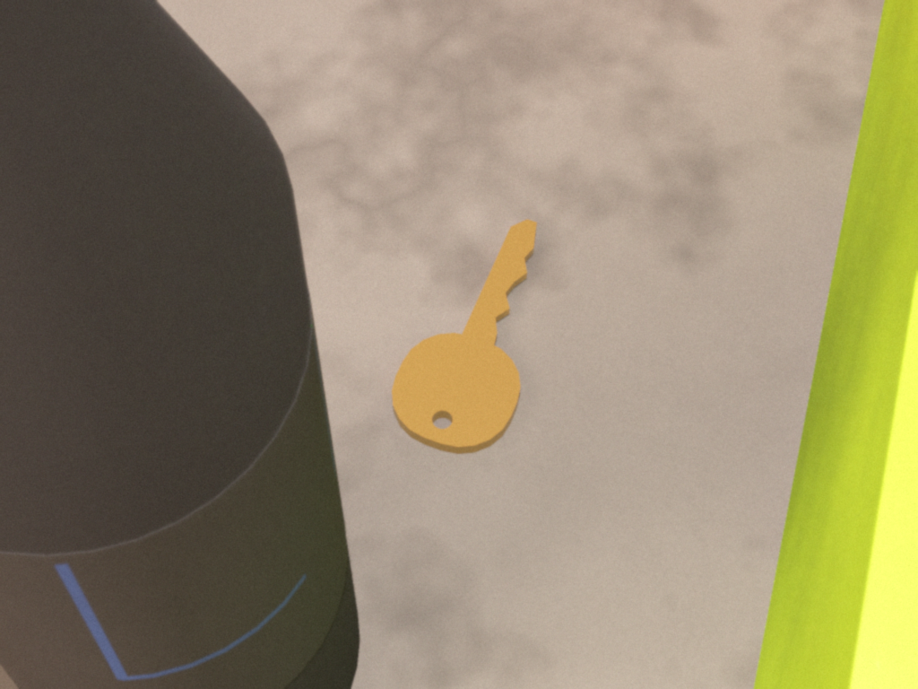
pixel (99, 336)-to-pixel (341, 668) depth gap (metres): 0.123
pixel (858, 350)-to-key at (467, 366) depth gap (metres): 0.076
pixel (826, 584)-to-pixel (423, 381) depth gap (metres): 0.105
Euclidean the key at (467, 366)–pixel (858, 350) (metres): 0.097
